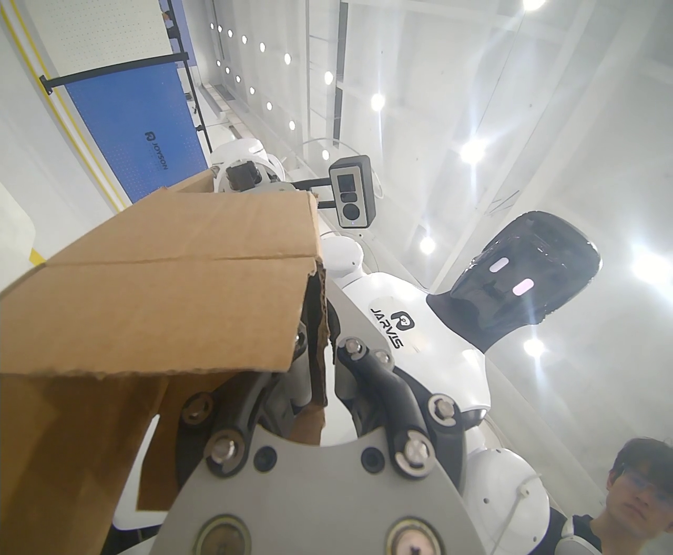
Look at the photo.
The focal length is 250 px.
Prompt: What's the depth to the surface at column 61, row 210, in m?
Response: 1.61

Prompt: Tell me how far into the scene the surface at column 514, row 29 sits, measured from the camera. (Unit: m)
Response: 2.49

Prompt: quick q: the surface at column 523, row 386 farther from cam than the surface at column 555, row 99? Write 1 for yes and 0 for no.
Response: 1

Prompt: Which is closest to the camera between the surface at column 169, row 108 and the surface at column 576, row 482?
Response: surface at column 169, row 108

Prompt: distance from the surface at column 61, row 210 to the surface at column 362, row 110, in m?
Response: 4.72

